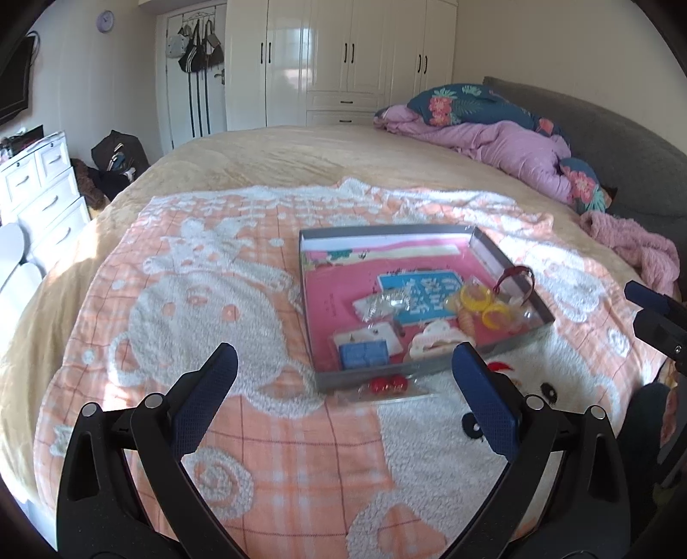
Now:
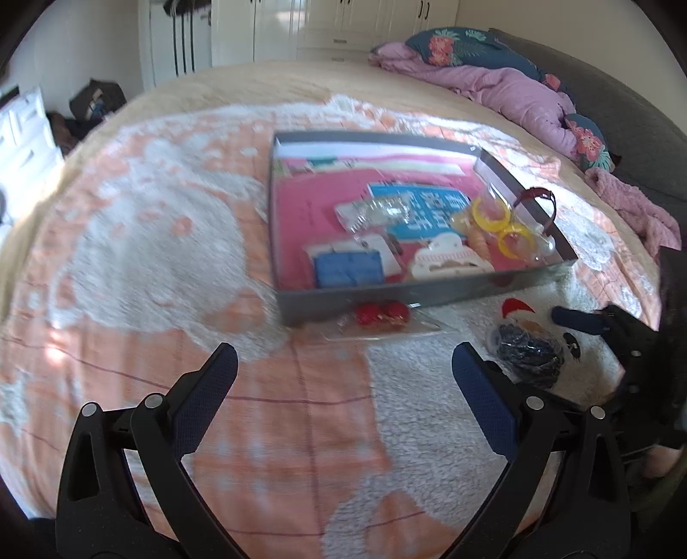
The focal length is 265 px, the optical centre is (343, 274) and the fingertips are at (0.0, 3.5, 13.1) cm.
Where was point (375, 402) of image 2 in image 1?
[383, 443]
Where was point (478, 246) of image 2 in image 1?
[466, 324]
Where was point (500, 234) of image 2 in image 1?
[483, 312]
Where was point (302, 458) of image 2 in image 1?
[334, 481]
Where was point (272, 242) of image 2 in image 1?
[307, 331]
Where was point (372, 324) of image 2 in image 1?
[381, 391]
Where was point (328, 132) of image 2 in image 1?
[344, 227]
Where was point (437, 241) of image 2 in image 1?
[429, 327]
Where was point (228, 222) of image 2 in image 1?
[268, 312]
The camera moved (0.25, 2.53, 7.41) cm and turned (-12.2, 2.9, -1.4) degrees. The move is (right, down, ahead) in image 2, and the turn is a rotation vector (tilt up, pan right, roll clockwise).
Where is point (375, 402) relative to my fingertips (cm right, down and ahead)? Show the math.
In image 1: (383, 443)
Lens distortion: too large to triangulate
Depth ≈ 14.2 cm
Right of the camera ≈ 1.9 cm
Down from the camera ≈ 7.5 cm
From the fingertips = (right, down, depth) − fingertips = (1.9, 7.5, 14.2) − (0.0, 3.5, 13.1) = (1.9, 4.0, 1.1) cm
Between the fingers? no
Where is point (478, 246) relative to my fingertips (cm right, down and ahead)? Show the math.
In image 1: (466, 324)
Lens distortion: large, but it mostly cancels out here
With the camera's turn undone = (466, 324) rotated by (12.2, -2.9, 1.4) degrees = (447, 269)
Disparity in x = 447 − 478 = -31 px
Pixels from centre = 447 − 343 = 104 px
Depth = (focal length × move right − pixels from centre × move ahead) ÷ disparity = (265 × 0.25 − 104 × 7.41) ÷ (-31) = (66.25 − 770.64) ÷ (-31) = -704.39 ÷ (-31) = 22.7 cm
Right of the camera ≈ 12.9 cm
Down from the camera ≈ -2.6 cm
From the fingertips = (right, down, depth) − fingertips = (12.9, -2.6, 22.7) − (0.0, 3.5, 13.1) = (12.9, -6.1, 9.6) cm
Between the fingers? no
